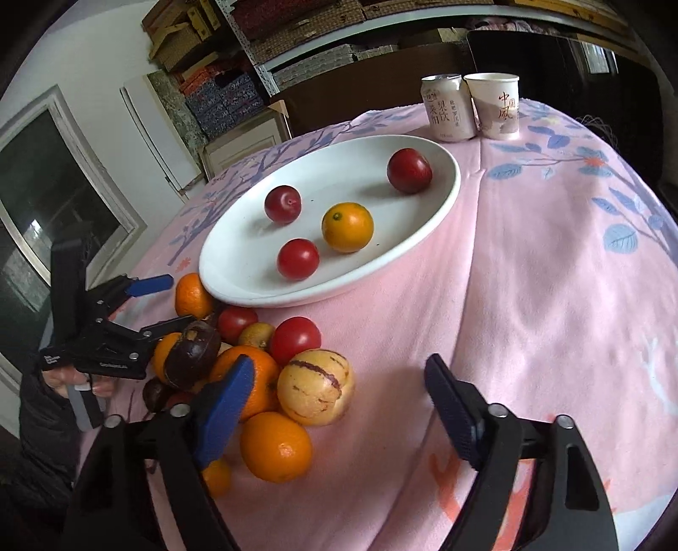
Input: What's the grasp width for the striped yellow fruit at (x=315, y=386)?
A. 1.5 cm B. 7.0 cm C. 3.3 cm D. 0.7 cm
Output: C
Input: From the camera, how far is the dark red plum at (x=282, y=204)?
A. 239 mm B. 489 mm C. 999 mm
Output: A
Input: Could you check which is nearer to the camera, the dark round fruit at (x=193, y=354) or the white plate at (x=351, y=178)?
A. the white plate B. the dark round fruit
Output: B
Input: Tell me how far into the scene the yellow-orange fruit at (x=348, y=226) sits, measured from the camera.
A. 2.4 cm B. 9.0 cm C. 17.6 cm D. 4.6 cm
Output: C
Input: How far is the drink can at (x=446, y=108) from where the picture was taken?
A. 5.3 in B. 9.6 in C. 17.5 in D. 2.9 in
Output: B
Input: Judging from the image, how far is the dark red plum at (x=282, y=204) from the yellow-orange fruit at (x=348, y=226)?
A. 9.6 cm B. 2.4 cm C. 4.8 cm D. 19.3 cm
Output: A
